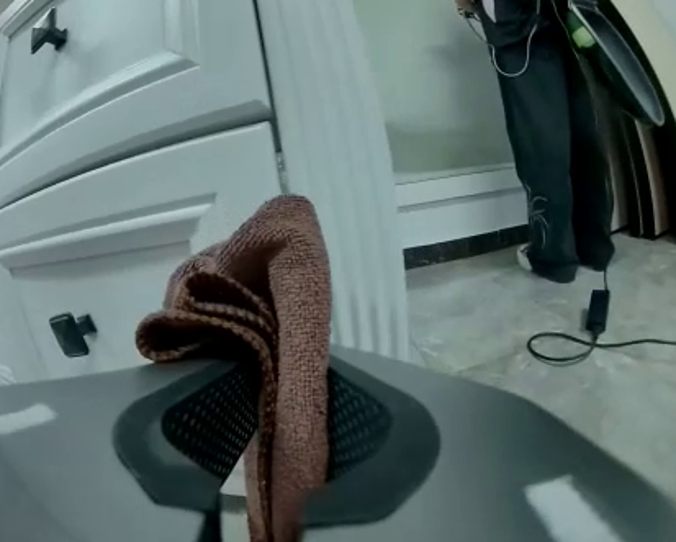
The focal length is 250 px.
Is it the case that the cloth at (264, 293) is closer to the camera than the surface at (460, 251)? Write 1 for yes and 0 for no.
1
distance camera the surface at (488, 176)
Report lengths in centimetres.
111.0
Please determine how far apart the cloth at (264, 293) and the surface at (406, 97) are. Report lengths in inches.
53.2
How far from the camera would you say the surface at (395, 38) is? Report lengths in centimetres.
96.3
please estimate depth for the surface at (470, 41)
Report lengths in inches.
38.0
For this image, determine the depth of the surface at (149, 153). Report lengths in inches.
3.4
